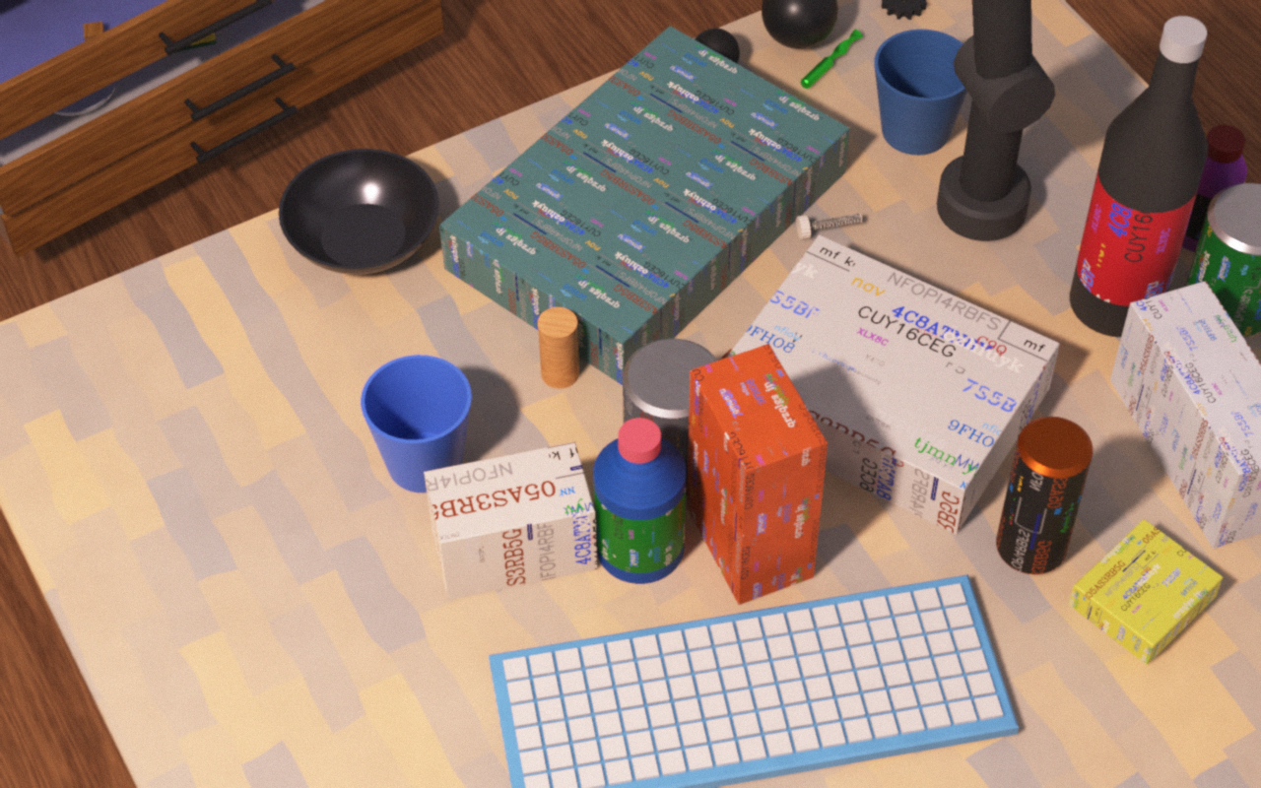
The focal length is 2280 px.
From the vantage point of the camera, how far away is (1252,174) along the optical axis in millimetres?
3115

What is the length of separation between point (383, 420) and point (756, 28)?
1.820 ft

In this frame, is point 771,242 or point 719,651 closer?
point 719,651

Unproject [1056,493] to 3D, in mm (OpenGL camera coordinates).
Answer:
(300, -70, -1608)

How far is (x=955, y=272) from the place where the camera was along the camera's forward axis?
187.4cm

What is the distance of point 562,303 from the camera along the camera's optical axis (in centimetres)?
178.5

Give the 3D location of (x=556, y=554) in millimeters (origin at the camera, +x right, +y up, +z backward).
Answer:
(-55, -117, -1672)

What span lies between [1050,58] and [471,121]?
131.0cm

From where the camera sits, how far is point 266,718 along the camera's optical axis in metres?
1.629

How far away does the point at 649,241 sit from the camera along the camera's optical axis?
5.978ft

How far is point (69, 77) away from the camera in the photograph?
2.786 meters

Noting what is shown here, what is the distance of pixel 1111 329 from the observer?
5.990ft

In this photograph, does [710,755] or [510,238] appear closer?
[710,755]

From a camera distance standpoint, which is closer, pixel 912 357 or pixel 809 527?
pixel 809 527

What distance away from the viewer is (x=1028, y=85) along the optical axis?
5.766ft

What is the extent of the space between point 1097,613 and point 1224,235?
31.9cm

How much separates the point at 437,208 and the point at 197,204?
1.305 meters
